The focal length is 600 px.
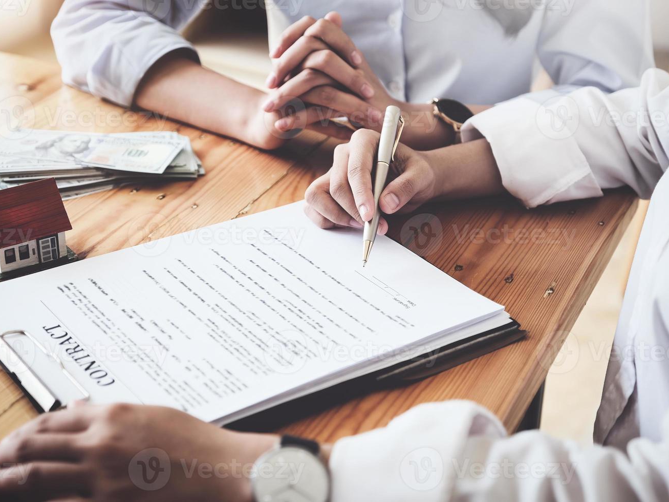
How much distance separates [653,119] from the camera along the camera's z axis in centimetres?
83

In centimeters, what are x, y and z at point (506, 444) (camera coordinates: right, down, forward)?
(13, 15, 47)

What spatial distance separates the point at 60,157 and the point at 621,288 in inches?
75.7

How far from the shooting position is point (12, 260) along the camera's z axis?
64 cm

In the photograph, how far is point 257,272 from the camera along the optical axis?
65cm

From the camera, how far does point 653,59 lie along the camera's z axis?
109cm

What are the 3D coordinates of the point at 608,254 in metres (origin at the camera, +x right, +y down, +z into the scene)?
(0.36, 0.00, 0.78)

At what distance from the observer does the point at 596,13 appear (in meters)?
1.07

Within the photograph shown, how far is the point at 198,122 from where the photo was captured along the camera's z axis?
39.0 inches

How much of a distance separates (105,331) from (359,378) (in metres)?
0.24

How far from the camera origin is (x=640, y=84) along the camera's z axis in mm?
934

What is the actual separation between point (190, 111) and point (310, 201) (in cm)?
37

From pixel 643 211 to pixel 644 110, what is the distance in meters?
1.41

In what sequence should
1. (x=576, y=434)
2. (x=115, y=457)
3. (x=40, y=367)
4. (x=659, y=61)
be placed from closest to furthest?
1. (x=115, y=457)
2. (x=40, y=367)
3. (x=576, y=434)
4. (x=659, y=61)

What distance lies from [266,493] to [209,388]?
0.11 m

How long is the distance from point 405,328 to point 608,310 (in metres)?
1.75

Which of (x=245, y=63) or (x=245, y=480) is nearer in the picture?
(x=245, y=480)

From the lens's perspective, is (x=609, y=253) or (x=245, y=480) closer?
(x=245, y=480)

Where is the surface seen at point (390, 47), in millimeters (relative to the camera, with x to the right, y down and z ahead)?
(116, -420, 1236)

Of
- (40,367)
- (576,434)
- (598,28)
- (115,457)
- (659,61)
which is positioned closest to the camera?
(115,457)

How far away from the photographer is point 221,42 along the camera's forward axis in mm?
2498

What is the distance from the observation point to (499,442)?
0.47 m

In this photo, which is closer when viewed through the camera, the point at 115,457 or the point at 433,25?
the point at 115,457
